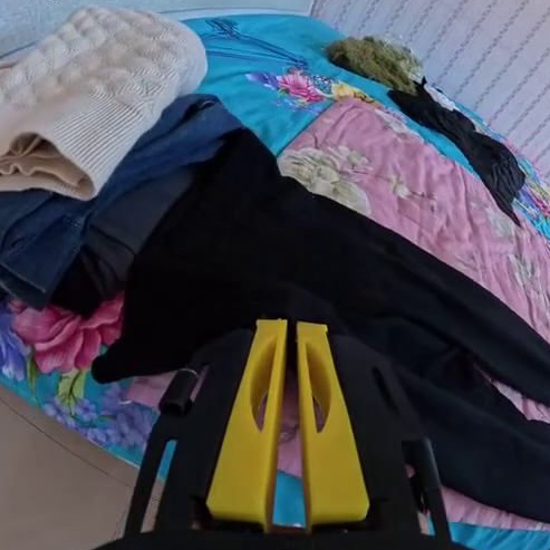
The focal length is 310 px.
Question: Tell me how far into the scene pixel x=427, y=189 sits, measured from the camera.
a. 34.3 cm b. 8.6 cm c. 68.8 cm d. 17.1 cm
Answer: c

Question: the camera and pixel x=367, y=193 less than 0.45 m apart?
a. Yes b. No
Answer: b

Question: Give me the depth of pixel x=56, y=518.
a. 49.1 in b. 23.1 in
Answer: b

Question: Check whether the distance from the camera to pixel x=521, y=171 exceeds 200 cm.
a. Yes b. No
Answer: b

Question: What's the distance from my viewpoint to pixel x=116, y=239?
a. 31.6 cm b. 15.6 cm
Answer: a

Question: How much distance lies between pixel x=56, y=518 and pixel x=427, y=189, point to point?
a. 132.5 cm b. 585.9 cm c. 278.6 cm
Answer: a

